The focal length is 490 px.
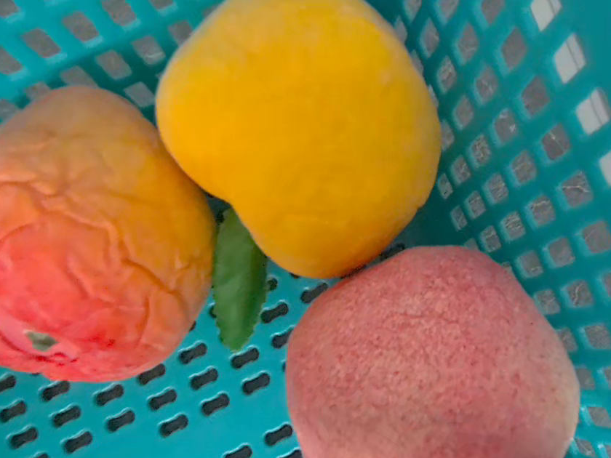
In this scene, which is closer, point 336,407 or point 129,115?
point 336,407

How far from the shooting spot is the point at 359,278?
0.398 feet

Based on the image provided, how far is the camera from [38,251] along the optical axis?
0.395 ft

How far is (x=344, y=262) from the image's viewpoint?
0.130 metres

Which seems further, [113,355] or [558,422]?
[113,355]

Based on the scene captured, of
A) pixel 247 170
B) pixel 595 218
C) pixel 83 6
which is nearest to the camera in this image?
pixel 595 218

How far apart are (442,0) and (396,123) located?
1.49 inches

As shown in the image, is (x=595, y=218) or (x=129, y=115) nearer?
(x=595, y=218)

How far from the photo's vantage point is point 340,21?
0.120 m

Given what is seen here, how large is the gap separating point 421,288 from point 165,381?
4.26 inches

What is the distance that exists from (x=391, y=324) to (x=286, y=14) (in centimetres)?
7.0

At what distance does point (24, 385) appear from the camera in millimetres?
185

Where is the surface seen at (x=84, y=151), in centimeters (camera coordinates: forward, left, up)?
(12.9, 4.8, 1.5)

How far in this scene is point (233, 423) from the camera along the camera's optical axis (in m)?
0.172

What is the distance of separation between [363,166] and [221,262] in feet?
0.165

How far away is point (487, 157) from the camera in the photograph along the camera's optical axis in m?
0.130

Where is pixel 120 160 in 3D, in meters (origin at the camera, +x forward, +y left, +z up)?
(0.130, 0.041, 0.014)

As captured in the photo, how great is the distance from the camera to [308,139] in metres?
0.122

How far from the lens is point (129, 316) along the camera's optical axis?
0.128 metres

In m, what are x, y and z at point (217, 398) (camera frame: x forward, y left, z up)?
(0.177, 0.030, -0.056)

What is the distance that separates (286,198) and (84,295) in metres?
0.050

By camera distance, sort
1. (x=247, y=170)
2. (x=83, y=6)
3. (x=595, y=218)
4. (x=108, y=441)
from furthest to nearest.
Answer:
(x=108, y=441), (x=83, y=6), (x=247, y=170), (x=595, y=218)
